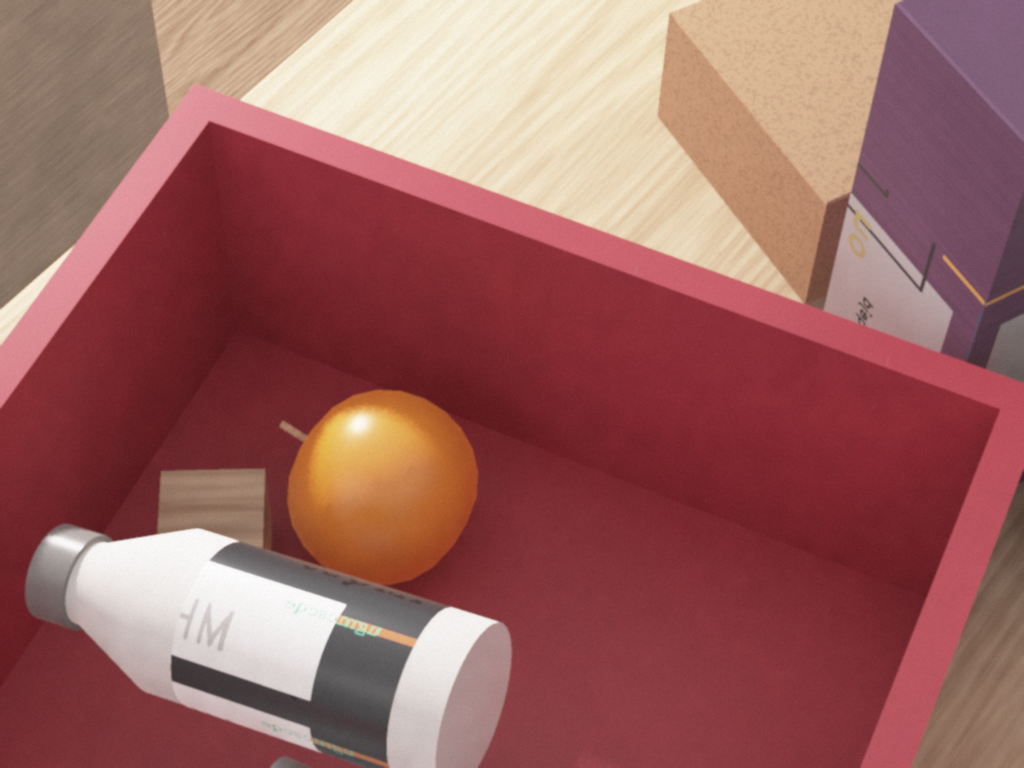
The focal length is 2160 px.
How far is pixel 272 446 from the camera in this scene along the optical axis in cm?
78.6

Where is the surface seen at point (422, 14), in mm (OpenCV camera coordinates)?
(-38, -157, 919)

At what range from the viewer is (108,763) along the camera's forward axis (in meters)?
0.712

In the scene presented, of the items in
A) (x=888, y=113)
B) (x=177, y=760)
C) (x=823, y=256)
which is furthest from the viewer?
(x=823, y=256)

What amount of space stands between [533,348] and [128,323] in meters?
0.137

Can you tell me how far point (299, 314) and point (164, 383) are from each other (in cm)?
5.7

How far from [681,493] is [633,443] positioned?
28mm

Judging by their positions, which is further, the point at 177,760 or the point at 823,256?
the point at 823,256

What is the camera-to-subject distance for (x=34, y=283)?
2.725 feet

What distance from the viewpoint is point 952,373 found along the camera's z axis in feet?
2.189

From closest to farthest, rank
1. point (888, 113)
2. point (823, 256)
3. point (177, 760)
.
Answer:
1. point (888, 113)
2. point (177, 760)
3. point (823, 256)

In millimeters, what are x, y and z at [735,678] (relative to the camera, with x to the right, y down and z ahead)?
(76, 100, 735)

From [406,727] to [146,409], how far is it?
0.691ft

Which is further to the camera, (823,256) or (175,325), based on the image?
(823,256)

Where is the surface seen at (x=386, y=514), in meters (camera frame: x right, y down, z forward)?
(-0.041, 0.043, 0.705)

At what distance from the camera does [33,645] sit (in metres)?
0.737

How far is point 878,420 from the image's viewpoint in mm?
690

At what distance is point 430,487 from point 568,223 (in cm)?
9.8

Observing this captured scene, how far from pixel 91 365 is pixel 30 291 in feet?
0.452

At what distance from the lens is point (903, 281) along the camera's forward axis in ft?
2.293

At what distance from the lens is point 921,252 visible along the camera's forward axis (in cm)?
68.1

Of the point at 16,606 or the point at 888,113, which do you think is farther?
the point at 16,606

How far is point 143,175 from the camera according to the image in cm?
70.6
